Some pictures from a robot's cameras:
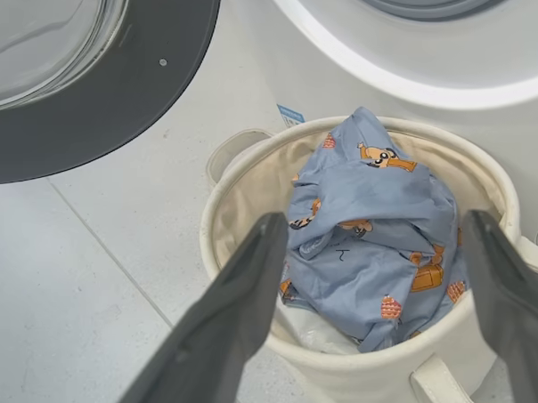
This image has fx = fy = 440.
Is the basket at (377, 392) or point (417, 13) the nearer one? The basket at (377, 392).
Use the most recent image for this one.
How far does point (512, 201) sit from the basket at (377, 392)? 6.8 inches.
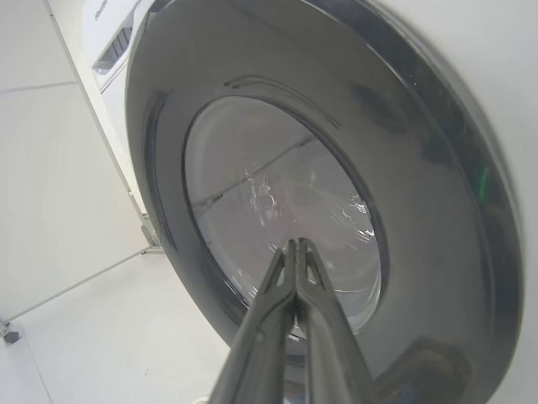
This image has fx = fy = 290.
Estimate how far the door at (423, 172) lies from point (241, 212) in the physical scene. 11.4 inches.
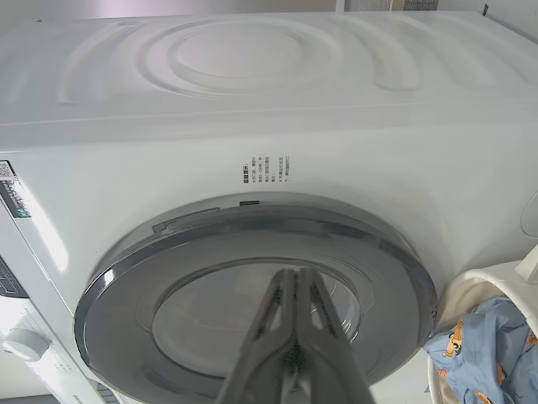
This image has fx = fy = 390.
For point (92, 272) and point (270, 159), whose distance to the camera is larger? Point (92, 272).
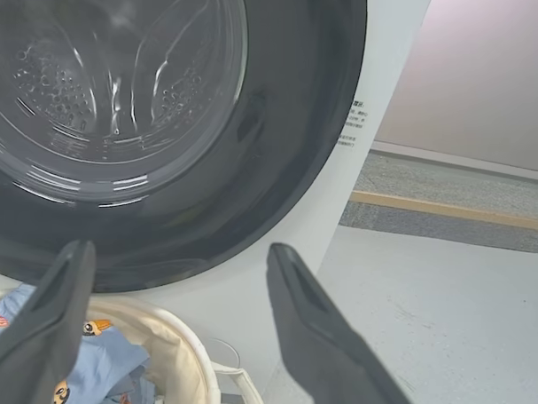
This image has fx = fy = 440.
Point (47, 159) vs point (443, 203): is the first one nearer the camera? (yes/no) Yes.
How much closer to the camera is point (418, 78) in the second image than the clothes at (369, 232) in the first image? 9.0 inches.
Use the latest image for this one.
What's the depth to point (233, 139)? 17.2 inches.
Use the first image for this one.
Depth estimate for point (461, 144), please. 15.4 inches.
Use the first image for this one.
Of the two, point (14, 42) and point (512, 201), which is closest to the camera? Point (512, 201).
